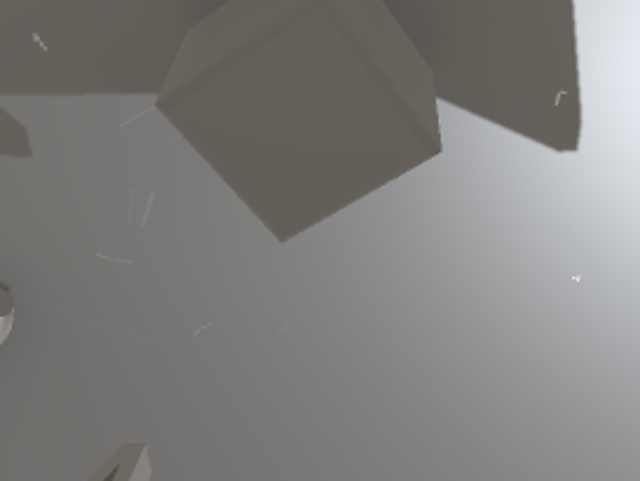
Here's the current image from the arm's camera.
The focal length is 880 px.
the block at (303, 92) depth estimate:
5 inches
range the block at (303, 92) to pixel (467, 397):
4 inches
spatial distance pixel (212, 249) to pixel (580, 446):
4 inches
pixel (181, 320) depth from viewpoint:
7 inches
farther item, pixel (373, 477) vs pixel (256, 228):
Pixel (373, 477)
